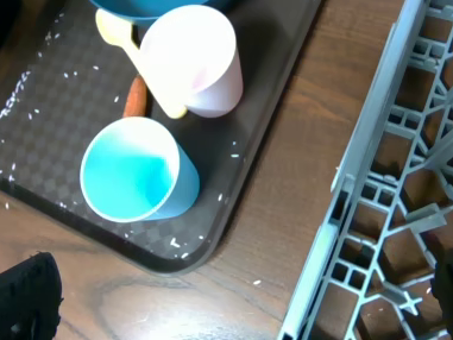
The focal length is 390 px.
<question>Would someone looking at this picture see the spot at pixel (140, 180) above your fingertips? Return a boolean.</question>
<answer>true</answer>
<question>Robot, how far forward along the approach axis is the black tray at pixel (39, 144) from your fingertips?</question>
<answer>28.8 centimetres</answer>
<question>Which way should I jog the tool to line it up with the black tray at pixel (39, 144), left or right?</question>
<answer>left</answer>
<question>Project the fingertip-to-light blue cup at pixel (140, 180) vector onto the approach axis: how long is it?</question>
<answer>22.5 centimetres</answer>
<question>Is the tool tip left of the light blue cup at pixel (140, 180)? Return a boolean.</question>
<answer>false</answer>
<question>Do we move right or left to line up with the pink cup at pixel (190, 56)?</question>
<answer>left</answer>
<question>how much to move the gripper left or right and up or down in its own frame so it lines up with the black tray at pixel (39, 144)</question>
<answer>left: 21.0 centimetres / down: 9.5 centimetres</answer>
